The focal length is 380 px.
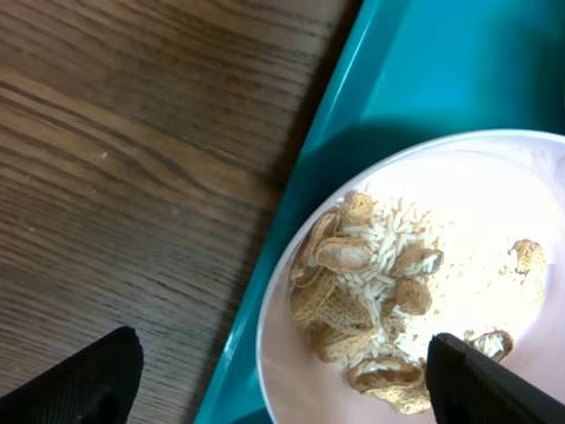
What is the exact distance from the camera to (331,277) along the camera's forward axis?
131 millimetres

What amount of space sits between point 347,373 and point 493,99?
11.3cm

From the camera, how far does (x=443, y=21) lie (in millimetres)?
125

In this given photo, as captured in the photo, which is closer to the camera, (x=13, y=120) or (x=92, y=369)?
(x=92, y=369)

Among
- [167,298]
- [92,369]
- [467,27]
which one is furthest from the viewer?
[167,298]

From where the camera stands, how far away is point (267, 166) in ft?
0.461

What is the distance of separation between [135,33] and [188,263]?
0.083 metres

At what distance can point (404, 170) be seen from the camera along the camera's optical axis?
0.127 m

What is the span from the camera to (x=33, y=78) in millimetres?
131

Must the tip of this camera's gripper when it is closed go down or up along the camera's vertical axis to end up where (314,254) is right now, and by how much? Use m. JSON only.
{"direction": "up", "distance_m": 0.020}

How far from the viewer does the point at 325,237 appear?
12.8 centimetres

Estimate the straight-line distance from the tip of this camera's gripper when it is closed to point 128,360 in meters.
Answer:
0.036

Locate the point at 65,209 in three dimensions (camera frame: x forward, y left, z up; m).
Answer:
(0.143, 0.081, 0.001)

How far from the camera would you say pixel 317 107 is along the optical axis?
5.34 inches

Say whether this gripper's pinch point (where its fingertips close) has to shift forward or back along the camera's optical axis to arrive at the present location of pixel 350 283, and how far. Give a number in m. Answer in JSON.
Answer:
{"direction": "forward", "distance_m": 0.038}

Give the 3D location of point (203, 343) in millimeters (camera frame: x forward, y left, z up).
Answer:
(159, 33, -55)

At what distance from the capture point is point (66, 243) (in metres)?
0.146

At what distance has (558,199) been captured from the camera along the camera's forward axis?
125 millimetres

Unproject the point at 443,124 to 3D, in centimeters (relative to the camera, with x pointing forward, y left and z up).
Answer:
(13.5, -5.7, 3.1)

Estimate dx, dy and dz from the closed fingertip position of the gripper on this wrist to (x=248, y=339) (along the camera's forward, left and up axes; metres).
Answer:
(0.051, 0.013, -0.015)

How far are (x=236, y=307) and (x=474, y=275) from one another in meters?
0.092

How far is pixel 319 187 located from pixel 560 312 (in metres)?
0.100

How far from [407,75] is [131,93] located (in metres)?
0.095

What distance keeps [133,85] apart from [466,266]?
0.134 metres

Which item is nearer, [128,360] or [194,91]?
[128,360]

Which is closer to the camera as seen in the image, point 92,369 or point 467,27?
point 92,369

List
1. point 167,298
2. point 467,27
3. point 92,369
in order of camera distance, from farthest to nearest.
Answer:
point 167,298, point 467,27, point 92,369
